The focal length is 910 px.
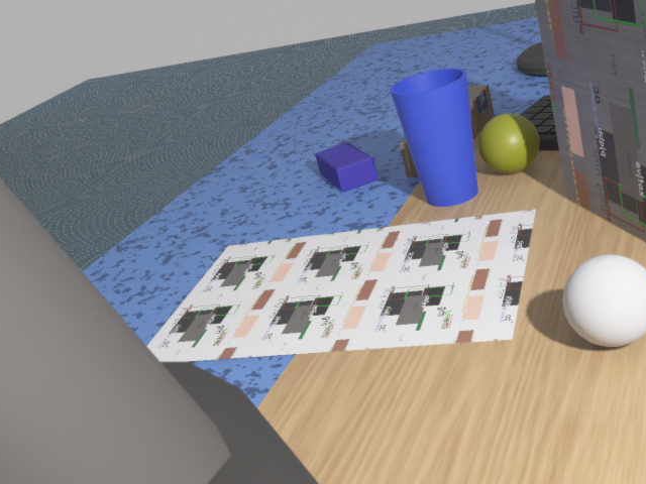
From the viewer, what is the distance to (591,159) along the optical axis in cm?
72.3

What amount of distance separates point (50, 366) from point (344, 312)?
1.650ft

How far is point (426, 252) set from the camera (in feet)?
2.510

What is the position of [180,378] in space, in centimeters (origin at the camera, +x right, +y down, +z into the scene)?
(-4.8, 4.6, 30.8)

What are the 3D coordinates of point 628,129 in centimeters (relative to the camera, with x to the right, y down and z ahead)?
(21.8, -8.0, 65.4)

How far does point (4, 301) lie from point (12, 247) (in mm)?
14

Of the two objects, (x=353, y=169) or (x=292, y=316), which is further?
(x=353, y=169)

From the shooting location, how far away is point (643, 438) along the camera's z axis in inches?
19.21

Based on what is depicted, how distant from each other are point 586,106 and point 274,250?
311 millimetres

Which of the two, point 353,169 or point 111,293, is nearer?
point 111,293

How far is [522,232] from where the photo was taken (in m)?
0.754

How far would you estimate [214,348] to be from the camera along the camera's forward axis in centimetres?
70.4

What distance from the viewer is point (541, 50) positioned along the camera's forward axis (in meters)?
1.196

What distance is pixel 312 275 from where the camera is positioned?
0.780m

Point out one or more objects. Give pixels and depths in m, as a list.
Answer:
- cup [439, 133]: 0.809 m
- block [346, 166]: 0.945 m
- ball [611, 300]: 0.540 m

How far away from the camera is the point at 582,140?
727 millimetres

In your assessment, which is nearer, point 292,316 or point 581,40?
point 581,40

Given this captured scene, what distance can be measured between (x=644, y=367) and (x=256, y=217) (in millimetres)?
493
